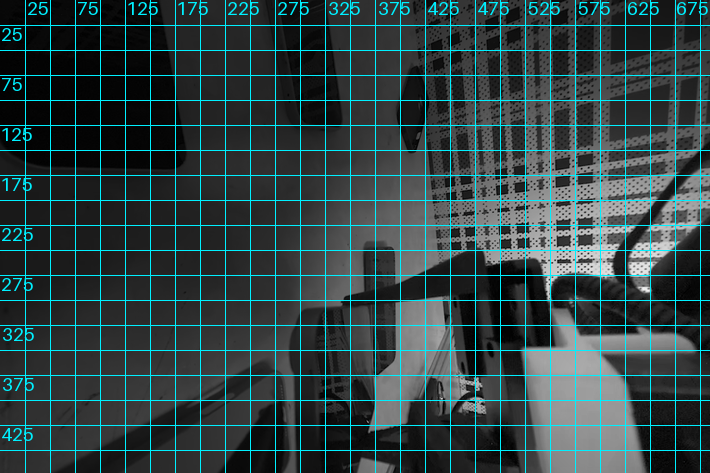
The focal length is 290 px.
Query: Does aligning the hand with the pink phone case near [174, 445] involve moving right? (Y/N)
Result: N
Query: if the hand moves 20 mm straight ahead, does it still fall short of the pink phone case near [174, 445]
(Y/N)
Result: Y
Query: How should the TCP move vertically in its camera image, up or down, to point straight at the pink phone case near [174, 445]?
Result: Down
